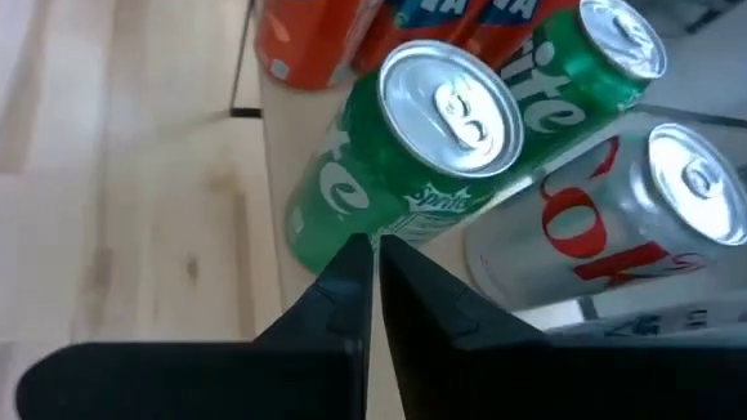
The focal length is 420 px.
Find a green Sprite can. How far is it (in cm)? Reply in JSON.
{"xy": [580, 72], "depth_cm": 19.4}
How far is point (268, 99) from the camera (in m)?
0.264
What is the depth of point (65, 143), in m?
0.353
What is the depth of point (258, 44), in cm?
25.6
